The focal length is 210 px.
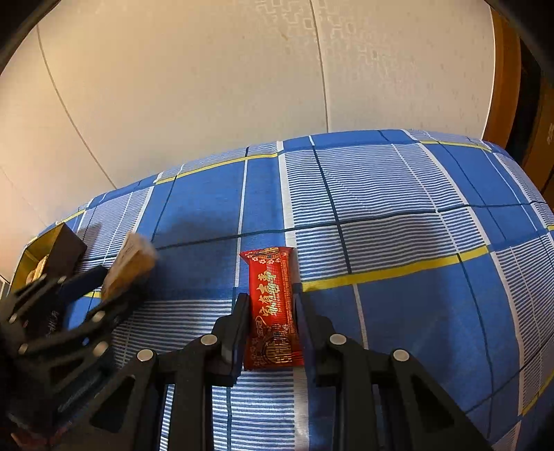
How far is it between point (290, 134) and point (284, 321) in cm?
25.9

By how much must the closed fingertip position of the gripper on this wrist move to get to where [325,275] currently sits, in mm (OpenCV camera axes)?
(33, -15, 5)

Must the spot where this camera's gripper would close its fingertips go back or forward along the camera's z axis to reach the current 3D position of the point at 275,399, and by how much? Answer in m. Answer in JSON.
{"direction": "back", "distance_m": 0.035}

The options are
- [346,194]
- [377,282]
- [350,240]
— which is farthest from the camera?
[346,194]

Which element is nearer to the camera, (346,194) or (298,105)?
(346,194)

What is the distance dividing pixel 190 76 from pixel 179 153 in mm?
123

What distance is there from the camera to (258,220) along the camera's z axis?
173 mm

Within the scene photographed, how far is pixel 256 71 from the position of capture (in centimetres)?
19.9

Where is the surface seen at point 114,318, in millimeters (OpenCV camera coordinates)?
(-100, 48, 100)

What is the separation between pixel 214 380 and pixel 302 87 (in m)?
0.299

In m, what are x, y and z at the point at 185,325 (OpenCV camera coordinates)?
(-0.061, 0.058, 0.131)

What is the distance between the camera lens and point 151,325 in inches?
5.28

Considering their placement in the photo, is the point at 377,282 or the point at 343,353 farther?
the point at 377,282

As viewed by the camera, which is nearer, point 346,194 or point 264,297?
point 264,297

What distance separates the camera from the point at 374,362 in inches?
2.54

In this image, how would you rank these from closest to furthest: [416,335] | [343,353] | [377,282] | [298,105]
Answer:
[343,353], [416,335], [377,282], [298,105]

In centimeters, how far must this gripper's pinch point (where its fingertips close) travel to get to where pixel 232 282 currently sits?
3.5

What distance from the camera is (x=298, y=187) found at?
0.185 meters

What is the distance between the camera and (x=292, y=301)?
11.4cm

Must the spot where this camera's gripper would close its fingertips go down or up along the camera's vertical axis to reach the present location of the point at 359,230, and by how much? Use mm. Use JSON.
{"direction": "up", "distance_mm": 45}

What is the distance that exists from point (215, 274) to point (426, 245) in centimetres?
15.9

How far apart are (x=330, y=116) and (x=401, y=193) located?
166 mm

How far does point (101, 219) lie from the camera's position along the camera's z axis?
239 mm

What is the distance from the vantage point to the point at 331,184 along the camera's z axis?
180 mm

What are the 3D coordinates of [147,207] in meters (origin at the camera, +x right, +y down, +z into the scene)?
(-0.151, -0.042, 0.222)

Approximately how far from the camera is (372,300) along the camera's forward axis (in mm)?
117

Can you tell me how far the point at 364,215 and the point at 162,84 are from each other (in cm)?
28.8
